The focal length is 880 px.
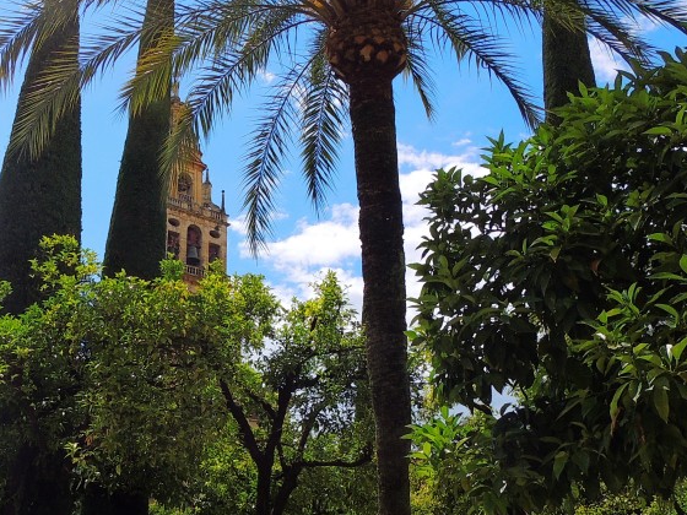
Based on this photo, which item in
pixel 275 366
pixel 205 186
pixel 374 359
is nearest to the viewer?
pixel 374 359

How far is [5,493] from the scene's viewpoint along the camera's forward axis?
11184 mm

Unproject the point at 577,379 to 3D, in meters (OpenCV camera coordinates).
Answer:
(1.27, 0.67, 5.06)

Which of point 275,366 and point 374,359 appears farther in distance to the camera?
point 275,366

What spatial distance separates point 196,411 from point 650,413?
7780 millimetres

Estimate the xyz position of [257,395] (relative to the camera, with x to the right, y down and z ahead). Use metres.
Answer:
(-1.31, 2.07, 13.17)

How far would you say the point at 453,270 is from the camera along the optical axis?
18.1 ft

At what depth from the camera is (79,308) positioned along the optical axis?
37.7ft

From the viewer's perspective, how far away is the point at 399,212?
10081 millimetres

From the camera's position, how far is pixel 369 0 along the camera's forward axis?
32.7ft

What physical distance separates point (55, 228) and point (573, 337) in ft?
53.4

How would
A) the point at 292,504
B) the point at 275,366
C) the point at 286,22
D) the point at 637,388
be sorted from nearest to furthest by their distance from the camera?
the point at 637,388, the point at 286,22, the point at 275,366, the point at 292,504

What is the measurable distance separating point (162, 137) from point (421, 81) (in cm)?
1203

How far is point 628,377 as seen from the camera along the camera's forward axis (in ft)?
14.1

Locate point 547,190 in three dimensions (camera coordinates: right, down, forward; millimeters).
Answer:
(1234, -410, 5573)

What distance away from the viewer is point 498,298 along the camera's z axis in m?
5.40

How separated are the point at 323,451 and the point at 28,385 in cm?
637

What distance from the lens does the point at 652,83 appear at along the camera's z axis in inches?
221

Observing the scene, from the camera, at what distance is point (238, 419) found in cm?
1279

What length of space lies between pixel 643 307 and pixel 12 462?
9255 millimetres

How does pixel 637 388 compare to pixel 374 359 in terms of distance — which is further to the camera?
pixel 374 359

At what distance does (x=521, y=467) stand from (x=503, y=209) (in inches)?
66.5

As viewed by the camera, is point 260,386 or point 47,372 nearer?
point 47,372
